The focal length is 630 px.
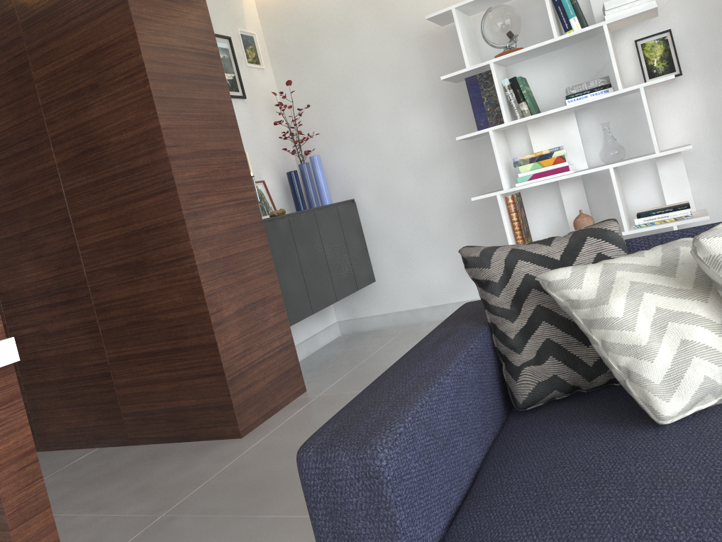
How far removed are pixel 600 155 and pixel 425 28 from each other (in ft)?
4.42

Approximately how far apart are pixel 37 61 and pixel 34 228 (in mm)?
830

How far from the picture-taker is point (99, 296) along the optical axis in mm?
3048

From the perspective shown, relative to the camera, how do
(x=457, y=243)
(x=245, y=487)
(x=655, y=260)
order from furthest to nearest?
1. (x=457, y=243)
2. (x=245, y=487)
3. (x=655, y=260)

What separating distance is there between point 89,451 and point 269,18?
2.95 metres

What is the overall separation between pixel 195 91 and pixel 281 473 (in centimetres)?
175

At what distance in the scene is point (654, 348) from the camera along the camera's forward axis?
1225 millimetres

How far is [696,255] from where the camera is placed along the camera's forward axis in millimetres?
1252

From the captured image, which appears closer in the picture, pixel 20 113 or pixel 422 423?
pixel 422 423

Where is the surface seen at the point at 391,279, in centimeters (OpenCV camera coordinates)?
(20, 6, 426)

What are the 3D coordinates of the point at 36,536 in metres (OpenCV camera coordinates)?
(-0.78, 0.63, 1.57)

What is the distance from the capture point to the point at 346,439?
104cm

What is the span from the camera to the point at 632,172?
346 cm

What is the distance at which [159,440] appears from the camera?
3051 millimetres

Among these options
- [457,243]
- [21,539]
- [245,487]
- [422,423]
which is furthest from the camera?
[457,243]

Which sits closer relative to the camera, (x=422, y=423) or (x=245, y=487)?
(x=422, y=423)

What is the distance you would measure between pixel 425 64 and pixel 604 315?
9.53 ft

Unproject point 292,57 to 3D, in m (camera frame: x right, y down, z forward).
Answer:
(-0.48, -1.48, 4.24)

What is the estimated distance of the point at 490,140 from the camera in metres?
3.77

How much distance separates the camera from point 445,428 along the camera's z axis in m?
1.19

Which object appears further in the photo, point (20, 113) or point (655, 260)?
point (20, 113)

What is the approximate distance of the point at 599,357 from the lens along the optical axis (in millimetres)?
1434

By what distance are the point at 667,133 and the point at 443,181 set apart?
1299 millimetres
